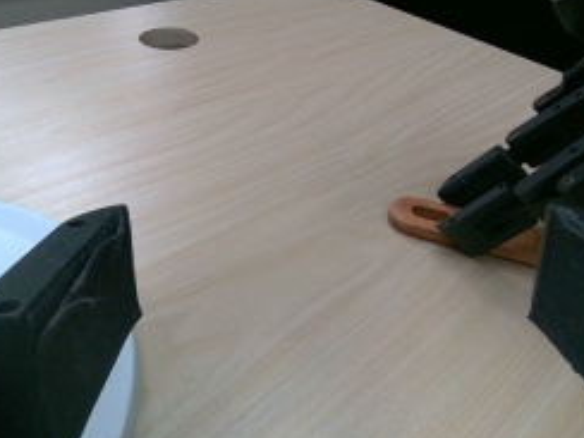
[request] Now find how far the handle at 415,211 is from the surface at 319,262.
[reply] 6.1cm.
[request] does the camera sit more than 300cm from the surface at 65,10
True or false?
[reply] False.
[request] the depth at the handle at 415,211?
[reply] 26.3cm.
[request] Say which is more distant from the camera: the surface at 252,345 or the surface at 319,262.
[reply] The surface at 319,262.
